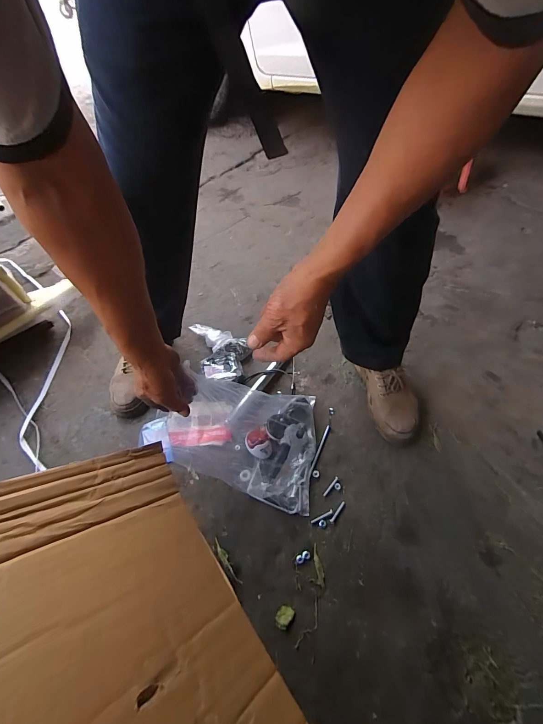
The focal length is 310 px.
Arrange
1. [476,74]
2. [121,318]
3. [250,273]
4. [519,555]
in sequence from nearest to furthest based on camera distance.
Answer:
[476,74]
[121,318]
[519,555]
[250,273]

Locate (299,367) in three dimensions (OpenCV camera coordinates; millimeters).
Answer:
(69, 11, 762)

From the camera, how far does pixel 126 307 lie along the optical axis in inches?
14.49

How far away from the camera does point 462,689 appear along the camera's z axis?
43.8 cm

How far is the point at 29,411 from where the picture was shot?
2.364 ft

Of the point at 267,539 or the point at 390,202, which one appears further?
the point at 267,539

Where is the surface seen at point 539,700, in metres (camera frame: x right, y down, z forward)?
(0.351, 0.443, 0.421)

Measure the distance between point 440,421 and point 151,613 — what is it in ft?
1.981

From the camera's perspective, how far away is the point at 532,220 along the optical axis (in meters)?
1.107

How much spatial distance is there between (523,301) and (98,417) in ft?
3.731

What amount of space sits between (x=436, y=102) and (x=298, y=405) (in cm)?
50.2

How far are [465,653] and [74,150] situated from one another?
0.763 meters

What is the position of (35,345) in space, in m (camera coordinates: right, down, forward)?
(-0.620, -0.044, 0.828)

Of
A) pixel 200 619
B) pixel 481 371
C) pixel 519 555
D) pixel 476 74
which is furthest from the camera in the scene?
pixel 481 371

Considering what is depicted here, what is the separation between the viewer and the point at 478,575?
50.6 cm

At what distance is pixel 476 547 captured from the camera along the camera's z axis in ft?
1.725

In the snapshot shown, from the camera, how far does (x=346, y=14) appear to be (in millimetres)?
338

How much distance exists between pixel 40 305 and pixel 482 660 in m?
1.135

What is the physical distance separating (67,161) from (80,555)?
0.344 meters

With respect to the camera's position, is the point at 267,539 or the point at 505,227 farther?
the point at 505,227

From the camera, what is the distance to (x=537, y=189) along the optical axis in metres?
1.165

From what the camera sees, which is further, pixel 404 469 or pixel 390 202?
pixel 404 469

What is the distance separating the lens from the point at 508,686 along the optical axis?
0.435 metres
